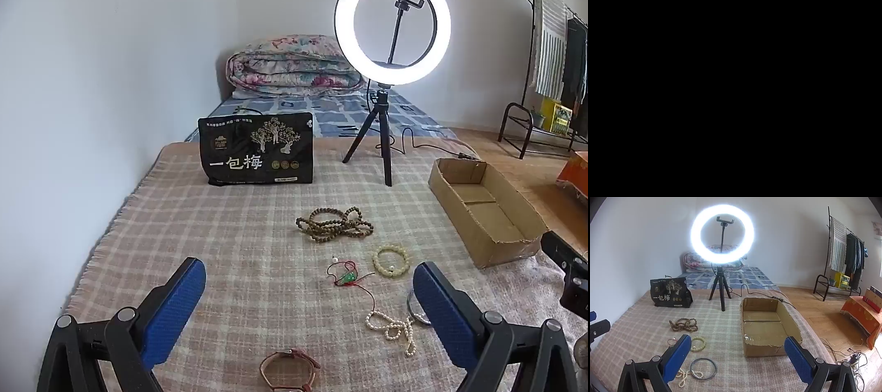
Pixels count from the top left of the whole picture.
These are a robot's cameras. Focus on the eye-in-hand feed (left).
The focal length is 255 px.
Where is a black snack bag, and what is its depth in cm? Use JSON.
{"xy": [257, 152], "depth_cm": 50.7}
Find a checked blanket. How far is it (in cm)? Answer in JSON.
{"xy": [244, 259], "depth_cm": 36.0}
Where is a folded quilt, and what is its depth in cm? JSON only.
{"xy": [294, 68], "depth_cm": 117.0}
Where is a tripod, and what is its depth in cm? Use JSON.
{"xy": [388, 152], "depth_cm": 53.3}
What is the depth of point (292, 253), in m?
0.374
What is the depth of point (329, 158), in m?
0.628
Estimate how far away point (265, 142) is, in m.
0.497
